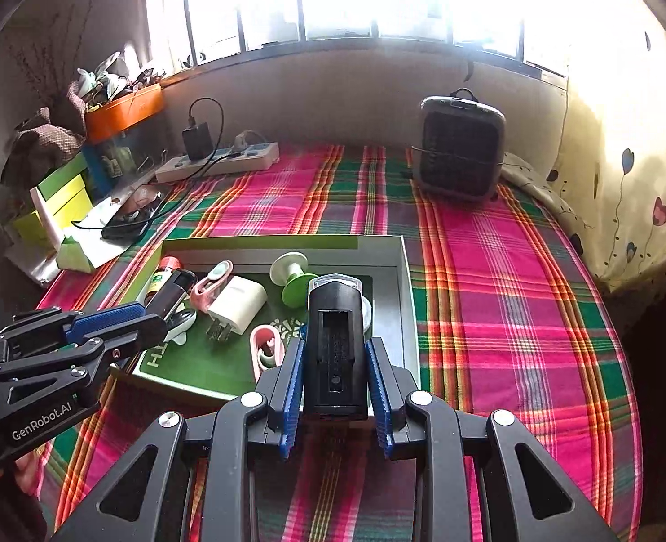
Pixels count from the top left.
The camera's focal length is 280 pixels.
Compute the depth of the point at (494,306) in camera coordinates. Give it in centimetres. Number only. 21.1
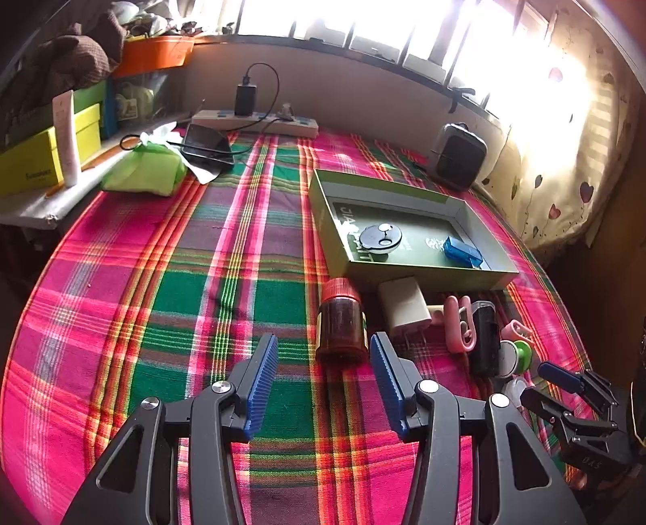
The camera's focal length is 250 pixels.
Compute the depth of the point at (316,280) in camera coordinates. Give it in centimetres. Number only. 19.8
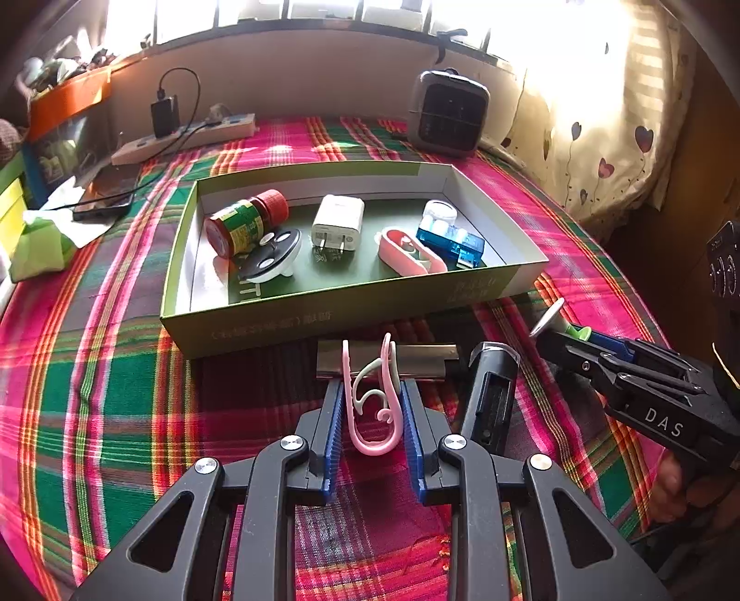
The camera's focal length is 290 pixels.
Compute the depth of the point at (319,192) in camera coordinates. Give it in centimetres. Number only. 23.1
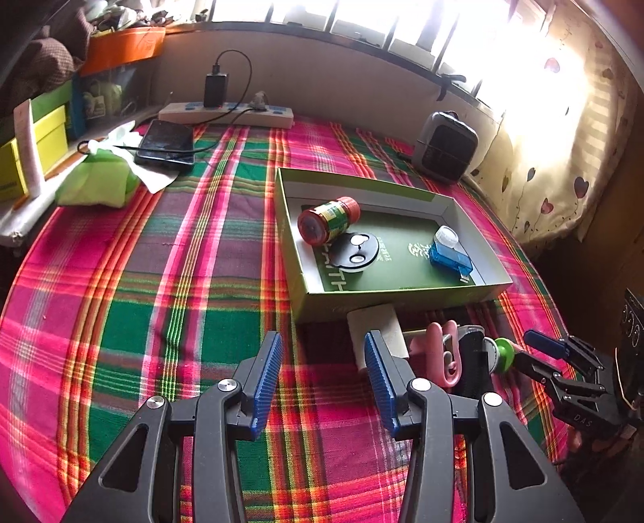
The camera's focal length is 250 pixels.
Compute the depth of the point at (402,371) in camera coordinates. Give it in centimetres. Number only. 8.6
